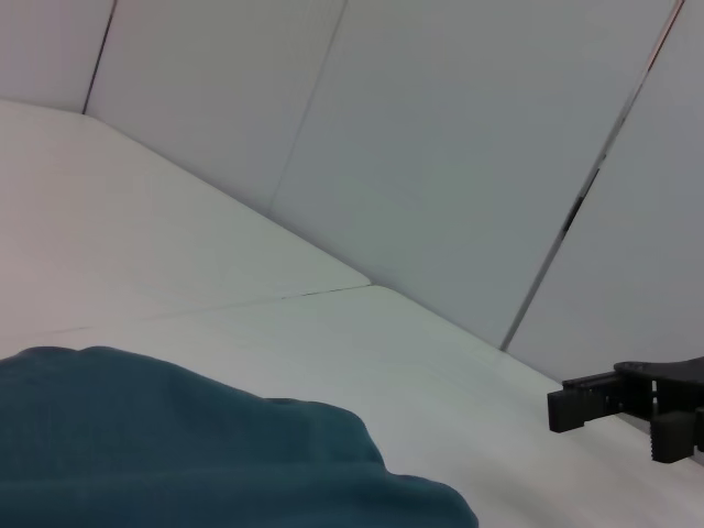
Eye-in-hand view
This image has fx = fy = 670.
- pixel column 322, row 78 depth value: 0.908 metres
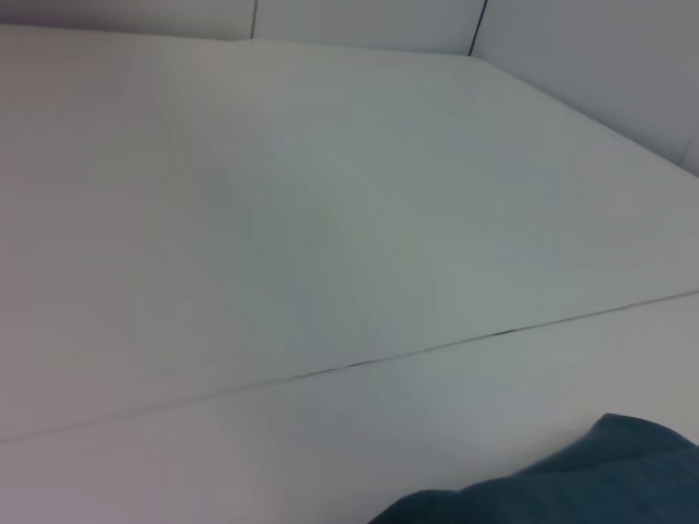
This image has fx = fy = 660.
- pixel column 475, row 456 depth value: 0.324 metres
